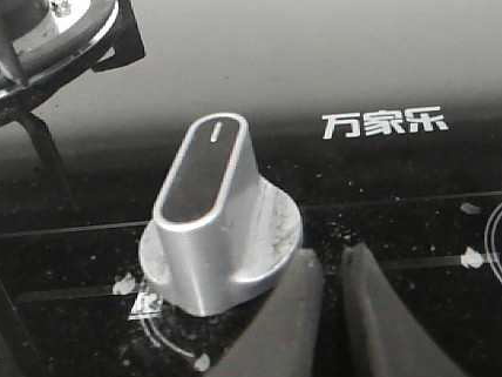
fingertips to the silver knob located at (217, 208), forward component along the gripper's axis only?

Approximately 2.5 centimeters.

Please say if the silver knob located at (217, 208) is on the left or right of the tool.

Left.

